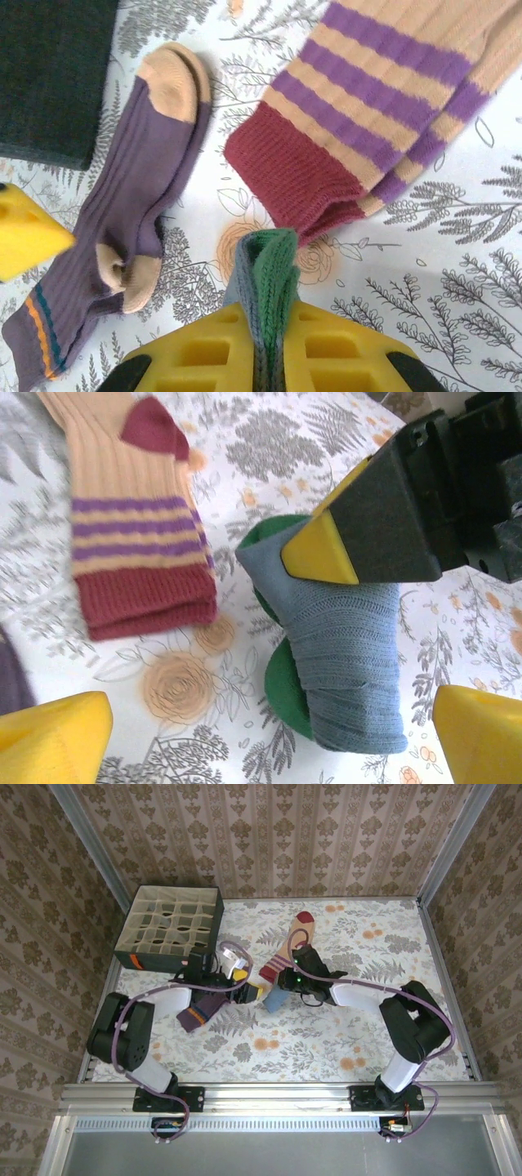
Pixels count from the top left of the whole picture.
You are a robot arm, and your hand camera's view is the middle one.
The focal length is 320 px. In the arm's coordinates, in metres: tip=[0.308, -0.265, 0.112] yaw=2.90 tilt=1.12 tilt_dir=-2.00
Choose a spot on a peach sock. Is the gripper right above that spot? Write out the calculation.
Peach sock: pixel (135, 531)
Going straight down, the gripper lands at: (201, 755)
Offset right in the image ≈ -0.065 m
Offset up in the image ≈ 0.130 m
Image right, in the arm's axes = (cos(yaw), sin(yaw)) = (cos(2.90), sin(2.90)) = (-0.971, 0.239)
Image up, in the arm's axes = (-sin(yaw), cos(yaw)) = (-0.239, -0.971)
Move = offset right * image right + offset up * image up = -0.065 * (-0.971, 0.239) + 0.130 * (-0.239, -0.971) = (0.032, -0.142) m
Goal = tip + move = (0.308, -0.265) + (0.032, -0.142) = (0.340, -0.407) m
Distance to move = sqrt(0.032^2 + (-0.142)^2) = 0.146 m
Lined up (within 0.02 m)? 0.146 >= 0.02, so no
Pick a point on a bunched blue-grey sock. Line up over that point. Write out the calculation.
Bunched blue-grey sock: pixel (351, 653)
Going straight down, the gripper lands at: (201, 755)
Offset right in the image ≈ 0.049 m
Offset up in the image ≈ 0.035 m
Image right, in the arm's axes = (cos(yaw), sin(yaw)) = (cos(2.90), sin(2.90)) = (-0.971, 0.239)
Image up, in the arm's axes = (-sin(yaw), cos(yaw)) = (-0.239, -0.971)
Move = offset right * image right + offset up * image up = 0.049 * (-0.971, 0.239) + 0.035 * (-0.239, -0.971) = (-0.056, -0.022) m
Goal = tip + move = (0.308, -0.265) + (-0.056, -0.022) = (0.252, -0.287) m
Distance to move = sqrt((-0.056)^2 + (-0.022)^2) = 0.060 m
Lined up before moving (within 0.02 m)? 0.060 >= 0.02, so no
